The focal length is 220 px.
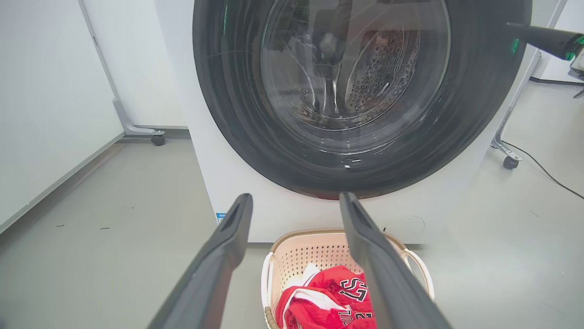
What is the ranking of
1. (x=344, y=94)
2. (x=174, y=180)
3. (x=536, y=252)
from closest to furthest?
(x=344, y=94) < (x=536, y=252) < (x=174, y=180)

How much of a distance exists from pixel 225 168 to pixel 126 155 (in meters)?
0.78

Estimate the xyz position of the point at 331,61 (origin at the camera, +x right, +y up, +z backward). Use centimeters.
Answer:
(7.0, 17.0, -38.5)

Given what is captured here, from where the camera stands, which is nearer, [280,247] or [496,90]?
[496,90]

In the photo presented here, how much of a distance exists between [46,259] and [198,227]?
15.20 inches

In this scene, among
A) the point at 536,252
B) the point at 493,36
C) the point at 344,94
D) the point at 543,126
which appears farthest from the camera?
the point at 543,126

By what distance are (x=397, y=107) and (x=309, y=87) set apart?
0.543 feet

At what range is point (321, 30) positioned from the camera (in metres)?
0.36

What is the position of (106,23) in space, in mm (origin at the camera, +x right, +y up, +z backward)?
(-648, 485, -762)

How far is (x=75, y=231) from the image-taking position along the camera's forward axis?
2.074ft

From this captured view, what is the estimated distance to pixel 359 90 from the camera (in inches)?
16.06

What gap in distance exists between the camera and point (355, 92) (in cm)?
41.1

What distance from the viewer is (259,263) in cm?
55.9

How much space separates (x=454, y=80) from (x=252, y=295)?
557 mm

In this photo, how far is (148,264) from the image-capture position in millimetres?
557

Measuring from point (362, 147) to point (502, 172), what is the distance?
0.85 meters

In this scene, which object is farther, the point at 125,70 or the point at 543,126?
the point at 543,126

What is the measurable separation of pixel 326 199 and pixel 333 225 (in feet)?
0.28

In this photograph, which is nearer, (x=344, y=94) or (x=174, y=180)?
(x=344, y=94)

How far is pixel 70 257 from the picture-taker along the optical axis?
0.56 meters

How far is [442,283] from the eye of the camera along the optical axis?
0.52 m

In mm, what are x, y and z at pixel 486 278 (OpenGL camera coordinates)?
(466, -281, -523)

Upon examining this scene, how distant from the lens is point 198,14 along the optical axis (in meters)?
0.30
